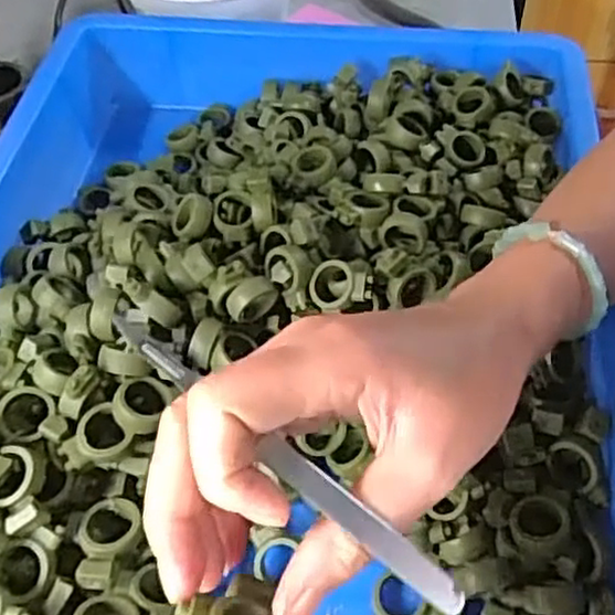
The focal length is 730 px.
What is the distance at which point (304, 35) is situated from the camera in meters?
0.52

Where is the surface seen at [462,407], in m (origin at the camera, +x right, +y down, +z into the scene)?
(0.052, 0.033, 0.246)

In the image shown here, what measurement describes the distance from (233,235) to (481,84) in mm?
213

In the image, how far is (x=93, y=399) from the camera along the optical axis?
1.187ft

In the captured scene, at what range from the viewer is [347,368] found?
0.23 m

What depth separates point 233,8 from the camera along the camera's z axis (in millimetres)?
570

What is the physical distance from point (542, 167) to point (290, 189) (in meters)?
0.16

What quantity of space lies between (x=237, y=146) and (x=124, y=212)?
0.338 ft

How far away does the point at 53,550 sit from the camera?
34.4cm

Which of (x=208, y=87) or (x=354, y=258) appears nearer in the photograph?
(x=354, y=258)

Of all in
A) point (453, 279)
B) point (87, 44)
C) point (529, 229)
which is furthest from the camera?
point (87, 44)

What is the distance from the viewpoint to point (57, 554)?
13.85 inches

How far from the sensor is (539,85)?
0.49 metres

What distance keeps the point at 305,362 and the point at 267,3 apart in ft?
1.46

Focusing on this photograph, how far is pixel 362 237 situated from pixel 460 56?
0.588ft

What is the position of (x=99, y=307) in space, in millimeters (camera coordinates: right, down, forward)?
(-102, -2, 380)

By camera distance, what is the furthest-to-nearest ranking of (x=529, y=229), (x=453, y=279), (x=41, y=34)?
1. (x=41, y=34)
2. (x=453, y=279)
3. (x=529, y=229)

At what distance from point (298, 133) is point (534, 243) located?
0.23 metres

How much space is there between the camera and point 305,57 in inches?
21.14

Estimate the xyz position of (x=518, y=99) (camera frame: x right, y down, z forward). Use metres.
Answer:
(0.148, -0.146, 0.490)

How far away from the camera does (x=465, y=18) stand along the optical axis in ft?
2.28

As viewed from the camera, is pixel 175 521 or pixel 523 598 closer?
pixel 175 521

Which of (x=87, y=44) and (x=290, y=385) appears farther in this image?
(x=87, y=44)
